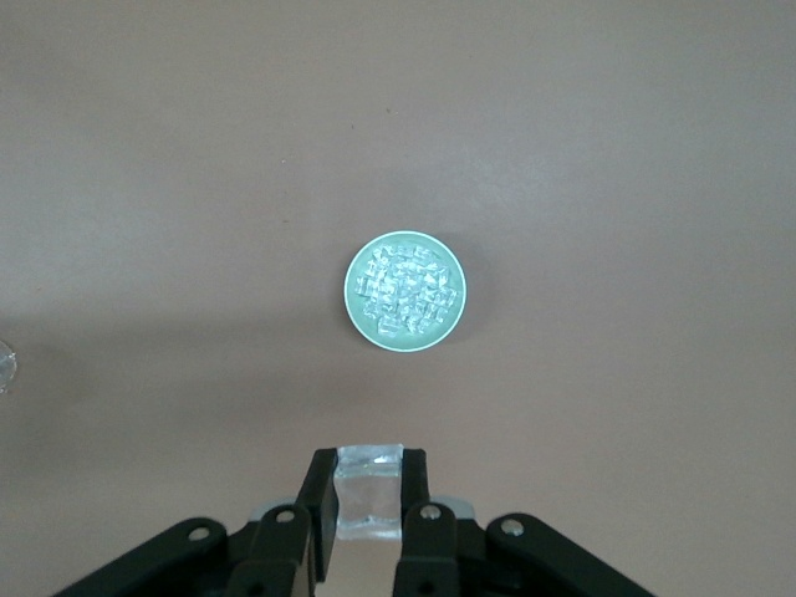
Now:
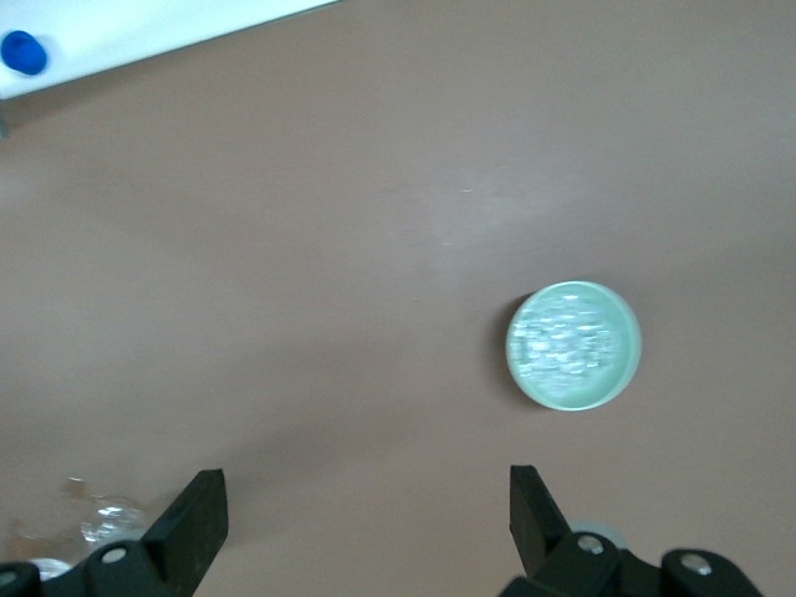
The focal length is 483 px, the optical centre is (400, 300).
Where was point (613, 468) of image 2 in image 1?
[431, 415]
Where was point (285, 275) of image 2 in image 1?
[170, 171]
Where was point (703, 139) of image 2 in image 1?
[589, 131]
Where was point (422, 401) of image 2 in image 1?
[271, 313]
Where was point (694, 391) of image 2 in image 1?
[522, 365]
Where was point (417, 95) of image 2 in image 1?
[323, 27]
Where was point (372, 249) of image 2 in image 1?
[253, 165]
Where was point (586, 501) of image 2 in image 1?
[400, 438]
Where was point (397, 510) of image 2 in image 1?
[230, 404]
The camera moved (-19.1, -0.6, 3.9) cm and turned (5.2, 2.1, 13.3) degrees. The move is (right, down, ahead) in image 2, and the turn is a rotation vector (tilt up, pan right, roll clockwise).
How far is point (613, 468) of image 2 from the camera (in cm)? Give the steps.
In image 1: (431, 415)
Lens distortion: small
Corrected for the turn = (431, 415) rotated by (-5.2, -2.1, -13.3) degrees = (445, 453)
Shift in x = 445 - 613 = -168 px
Pixels from centre = 445 - 400 = 45 px
Depth = (focal length * move right - pixels from centre * move ahead) / shift = (483 * (-19.1) - 45 * 3.9) / (-168) = (-9225.3 - 175.5) / (-168) = -9400.8 / (-168) = 56.0 cm
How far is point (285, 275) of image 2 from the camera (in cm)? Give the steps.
In image 1: (170, 171)
Lens distortion: small
Corrected for the turn = (170, 171) rotated by (-5.2, -2.1, -13.3) degrees = (133, 273)
Shift in x = 133 - 285 = -152 px
Pixels from centre = 133 - 400 = -267 px
Depth = (focal length * move right - pixels from centre * move ahead) / shift = (483 * (-19.1) - (-267) * 3.9) / (-152) = (-9225.3 - (-1041.3)) / (-152) = -8184 / (-152) = 53.8 cm
